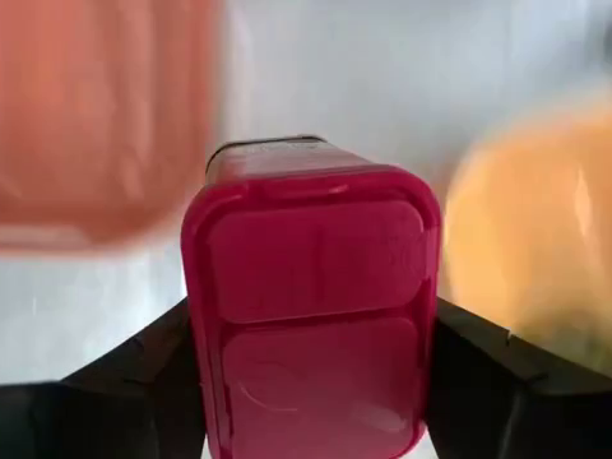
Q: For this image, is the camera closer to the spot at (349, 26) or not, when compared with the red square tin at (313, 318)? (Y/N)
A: N.
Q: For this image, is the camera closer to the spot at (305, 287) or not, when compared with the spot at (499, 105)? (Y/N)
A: Y.
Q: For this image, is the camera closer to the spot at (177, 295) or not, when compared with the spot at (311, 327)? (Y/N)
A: N.
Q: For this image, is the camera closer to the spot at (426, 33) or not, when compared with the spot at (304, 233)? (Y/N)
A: N.
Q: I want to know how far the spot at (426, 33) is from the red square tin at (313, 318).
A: 0.299 m.
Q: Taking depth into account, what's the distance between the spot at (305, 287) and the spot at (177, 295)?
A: 0.247 m.
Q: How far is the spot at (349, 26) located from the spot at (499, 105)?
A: 0.127 m.
